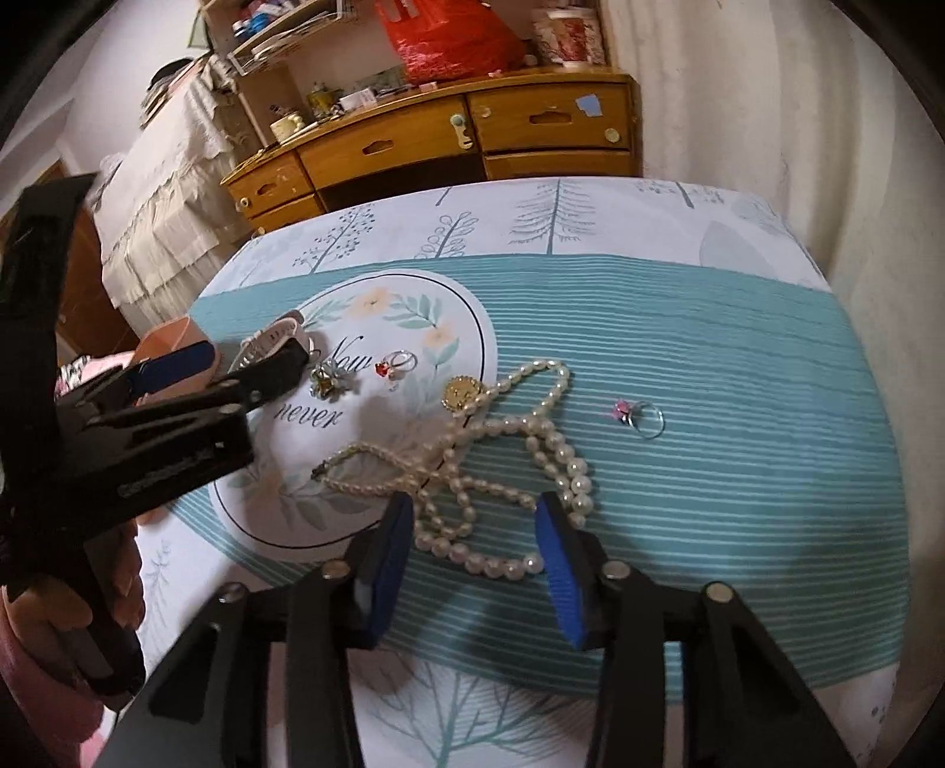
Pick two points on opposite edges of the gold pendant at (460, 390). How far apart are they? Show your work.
Physical size: about 1.9 cm
Endpoints: (443, 404), (476, 379)
Apparent size = sqrt((476 - 443)^2 + (404 - 379)^2) = 41 px
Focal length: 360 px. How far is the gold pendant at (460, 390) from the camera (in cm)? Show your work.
Distance from the camera = focal length * physical size / apparent size = 360 * 1.9 / 41 = 16.7 cm
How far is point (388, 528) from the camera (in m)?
0.09
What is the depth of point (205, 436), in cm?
9.3
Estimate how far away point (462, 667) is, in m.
0.11
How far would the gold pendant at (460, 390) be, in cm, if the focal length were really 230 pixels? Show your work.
Distance from the camera = focal length * physical size / apparent size = 230 * 1.9 / 41 = 10.7 cm
